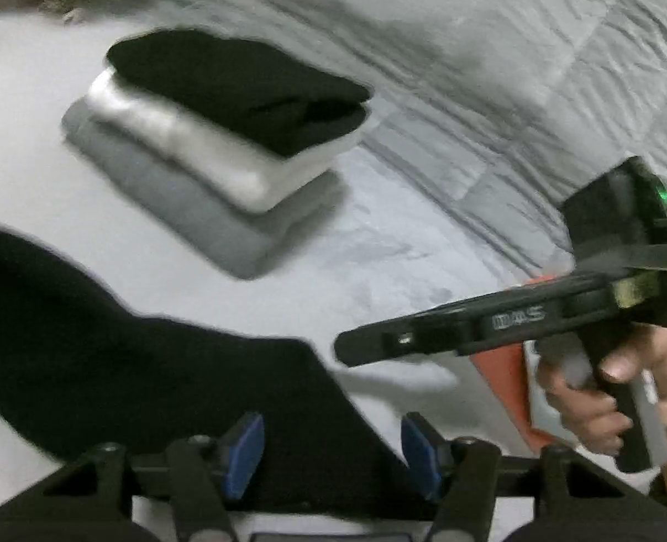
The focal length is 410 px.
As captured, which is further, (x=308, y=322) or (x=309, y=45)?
(x=309, y=45)

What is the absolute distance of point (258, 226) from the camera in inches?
10.17

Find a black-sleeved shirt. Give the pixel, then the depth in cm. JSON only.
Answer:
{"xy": [58, 332], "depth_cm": 15.5}

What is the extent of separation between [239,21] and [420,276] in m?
0.475

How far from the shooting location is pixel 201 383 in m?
0.174

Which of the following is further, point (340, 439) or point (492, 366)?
point (492, 366)

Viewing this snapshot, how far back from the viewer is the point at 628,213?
17.0 cm

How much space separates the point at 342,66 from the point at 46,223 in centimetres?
44.0

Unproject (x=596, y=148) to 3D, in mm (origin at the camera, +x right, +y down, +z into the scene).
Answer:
(331, -166, 432)

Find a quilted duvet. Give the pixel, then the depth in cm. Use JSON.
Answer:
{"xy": [528, 55], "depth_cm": 43.7}

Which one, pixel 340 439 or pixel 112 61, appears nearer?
pixel 340 439

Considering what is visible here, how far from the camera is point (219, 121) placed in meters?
0.213

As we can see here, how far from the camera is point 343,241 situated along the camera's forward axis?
1.160 feet

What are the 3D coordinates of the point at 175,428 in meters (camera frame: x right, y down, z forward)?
(-0.065, 0.063, 0.151)

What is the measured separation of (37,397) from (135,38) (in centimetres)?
21.4

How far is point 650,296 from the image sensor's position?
0.162m

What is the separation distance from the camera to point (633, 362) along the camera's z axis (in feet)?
0.577

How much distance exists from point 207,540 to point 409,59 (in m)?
0.547

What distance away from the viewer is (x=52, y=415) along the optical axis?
0.127 metres
